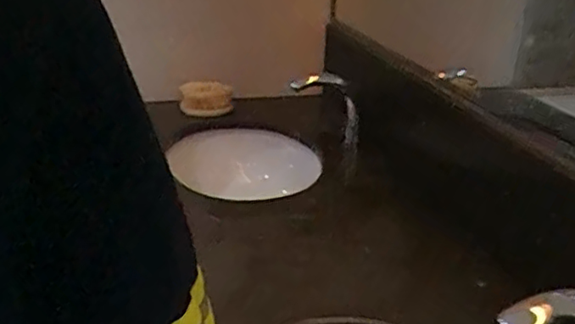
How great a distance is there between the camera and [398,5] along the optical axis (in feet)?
3.87

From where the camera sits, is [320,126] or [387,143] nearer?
[387,143]

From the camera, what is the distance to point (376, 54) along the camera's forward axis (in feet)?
4.12

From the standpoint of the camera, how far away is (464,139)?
1.01 meters

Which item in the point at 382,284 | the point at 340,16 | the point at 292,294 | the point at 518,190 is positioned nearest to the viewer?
the point at 292,294

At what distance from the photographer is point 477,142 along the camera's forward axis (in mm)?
982

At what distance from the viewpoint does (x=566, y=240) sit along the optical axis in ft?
2.86

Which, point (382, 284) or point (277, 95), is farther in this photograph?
point (277, 95)

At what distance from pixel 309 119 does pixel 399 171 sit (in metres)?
0.28

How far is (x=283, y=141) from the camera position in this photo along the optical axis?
4.798 feet

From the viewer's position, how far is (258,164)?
147.4 centimetres

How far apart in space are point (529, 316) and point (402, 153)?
2.133 ft

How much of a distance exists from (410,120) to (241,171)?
1.682 feet

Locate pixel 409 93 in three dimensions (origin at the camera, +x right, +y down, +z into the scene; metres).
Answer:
(0.228, -0.128, 1.123)

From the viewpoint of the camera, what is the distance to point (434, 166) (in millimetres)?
1121

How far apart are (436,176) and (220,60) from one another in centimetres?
70.1

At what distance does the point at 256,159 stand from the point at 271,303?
69.2 centimetres

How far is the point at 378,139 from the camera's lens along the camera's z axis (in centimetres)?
122.5

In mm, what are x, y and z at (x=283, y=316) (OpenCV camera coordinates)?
(-5, 209, 808)

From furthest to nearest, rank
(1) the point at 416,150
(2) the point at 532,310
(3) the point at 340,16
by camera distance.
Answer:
(3) the point at 340,16
(1) the point at 416,150
(2) the point at 532,310

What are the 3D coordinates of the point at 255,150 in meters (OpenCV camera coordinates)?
(-0.079, -0.029, 1.490)

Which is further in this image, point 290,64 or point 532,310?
point 290,64

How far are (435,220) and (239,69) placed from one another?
65.3 centimetres
